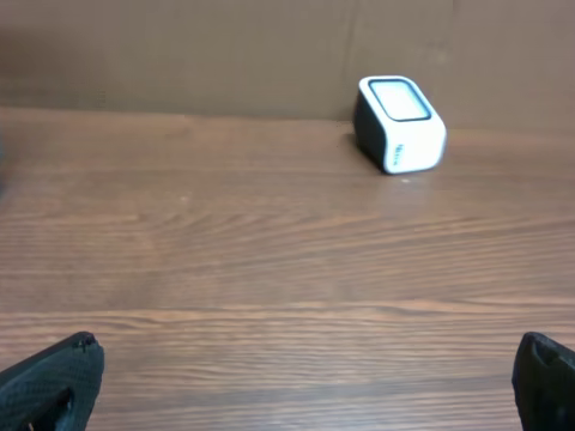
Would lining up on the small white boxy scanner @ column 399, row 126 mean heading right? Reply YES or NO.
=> YES
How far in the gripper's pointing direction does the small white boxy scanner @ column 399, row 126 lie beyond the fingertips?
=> Approx. 409 mm
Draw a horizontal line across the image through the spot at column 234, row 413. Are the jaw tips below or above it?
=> Above
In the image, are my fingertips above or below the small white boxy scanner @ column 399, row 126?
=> Below
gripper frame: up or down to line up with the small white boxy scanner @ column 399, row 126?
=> Down
